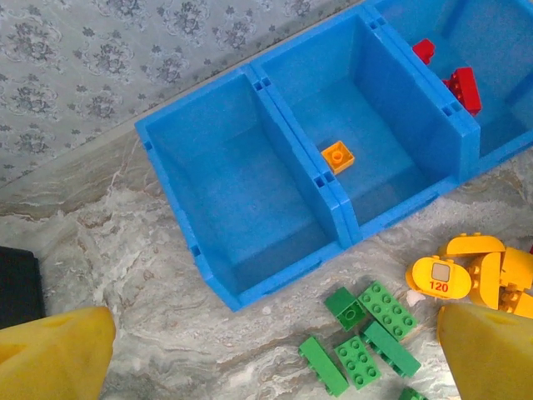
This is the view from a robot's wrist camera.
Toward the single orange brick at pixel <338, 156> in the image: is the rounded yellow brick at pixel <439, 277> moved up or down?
Up.
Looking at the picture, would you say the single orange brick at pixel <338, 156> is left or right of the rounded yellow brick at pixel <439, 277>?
Left.
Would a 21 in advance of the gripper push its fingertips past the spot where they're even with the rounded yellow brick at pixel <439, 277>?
Yep.
